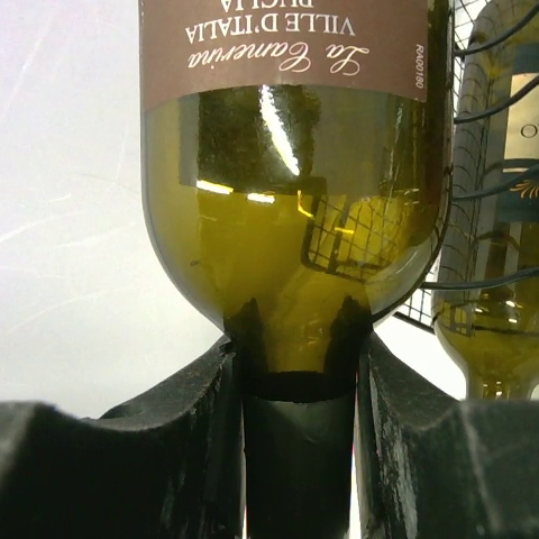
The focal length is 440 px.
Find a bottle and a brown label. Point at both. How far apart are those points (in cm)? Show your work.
Bottle: pixel (295, 154), depth ≈ 9.2 cm
Brown label: pixel (203, 45), depth ≈ 9.2 cm
Gap in the image plane ≈ 3.0 cm
Depth gap = 9.2 − 9.2 = 0.0 cm
Distance = √(gap in the image plane² + depth gap²) = √(3.0² + 0.0²) = 3.0 cm
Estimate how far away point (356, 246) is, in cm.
10.0
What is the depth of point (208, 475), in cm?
8.3
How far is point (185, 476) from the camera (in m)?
0.070
